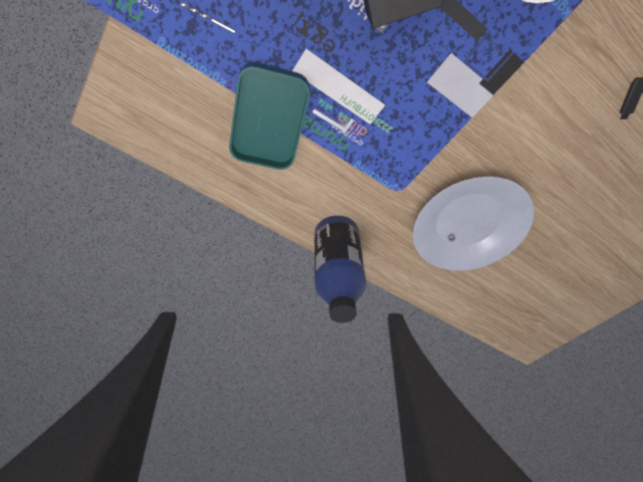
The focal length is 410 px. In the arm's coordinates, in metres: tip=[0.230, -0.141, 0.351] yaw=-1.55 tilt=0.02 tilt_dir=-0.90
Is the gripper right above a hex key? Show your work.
Hex key: at (334, 121)
Where the gripper would land: (301, 36)
Offset right in the picture: about 0.035 m
Offset up in the picture: about -0.084 m
Picture right, in the arm's axes = (cos(yaw), sin(yaw)) = (cos(-1.55), sin(-1.55)) = (0.021, -1.000)
Picture up, in the arm's axes = (-sin(yaw), cos(yaw)) = (1.000, 0.021)
Move = offset right * picture right + offset up * picture up = 0.035 * (0.021, -1.000) + (-0.084) * (1.000, 0.021) = (-0.083, -0.037) m
New position = tip + move = (0.230, -0.141) + (-0.083, -0.037) = (0.147, -0.178) m
Length of the move = sqrt((-0.083)^2 + (-0.037)^2) = 0.091 m
Lined up (within 0.02 m)? 0.091 >= 0.02, so no
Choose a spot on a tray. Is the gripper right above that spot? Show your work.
Tray: at (268, 115)
Where the gripper would land: (301, 36)
Offset right in the picture: about -0.037 m
Offset up in the picture: about -0.079 m
Picture right, in the arm's axes = (cos(yaw), sin(yaw)) = (cos(-1.55), sin(-1.55)) = (0.021, -1.000)
Picture up, in the arm's axes = (-sin(yaw), cos(yaw)) = (1.000, 0.021)
Move = offset right * picture right + offset up * picture up = -0.037 * (0.021, -1.000) + (-0.079) * (1.000, 0.021) = (-0.080, 0.035) m
New position = tip + move = (0.230, -0.141) + (-0.080, 0.035) = (0.150, -0.106) m
Length of the move = sqrt((-0.080)^2 + 0.035^2) = 0.087 m
Lined up (within 0.02 m)? 0.087 >= 0.02, so no
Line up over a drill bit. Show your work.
Drill bit: at (207, 17)
Where the gripper would land: (301, 36)
Offset right in the picture: about -0.088 m
Offset up in the picture: about 0.016 m
Picture right, in the arm's axes = (cos(yaw), sin(yaw)) = (cos(-1.55), sin(-1.55)) = (0.021, -1.000)
Picture up, in the arm's axes = (-sin(yaw), cos(yaw)) = (1.000, 0.021)
Move = offset right * picture right + offset up * picture up = -0.088 * (0.021, -1.000) + 0.016 * (1.000, 0.021) = (0.014, 0.088) m
New position = tip + move = (0.230, -0.141) + (0.014, 0.088) = (0.244, -0.053) m
Length of the move = sqrt(0.014^2 + 0.088^2) = 0.089 m
Already lined up (within 0.02 m)? 0.089 >= 0.02, so no
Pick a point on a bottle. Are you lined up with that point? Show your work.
Bottle: at (339, 266)
Where the gripper would land: (301, 36)
Offset right in the picture: about 0.042 m
Offset up in the picture: about -0.216 m
Picture right, in the arm's axes = (cos(yaw), sin(yaw)) = (cos(-1.55), sin(-1.55)) = (0.021, -1.000)
Picture up, in the arm's axes = (-sin(yaw), cos(yaw)) = (1.000, 0.021)
Move = offset right * picture right + offset up * picture up = 0.042 * (0.021, -1.000) + (-0.216) * (1.000, 0.021) = (-0.215, -0.047) m
New position = tip + move = (0.230, -0.141) + (-0.215, -0.047) = (0.015, -0.188) m
Length of the move = sqrt((-0.215)^2 + (-0.047)^2) = 0.220 m
Lined up (within 0.02 m)? 0.220 >= 0.02, so no
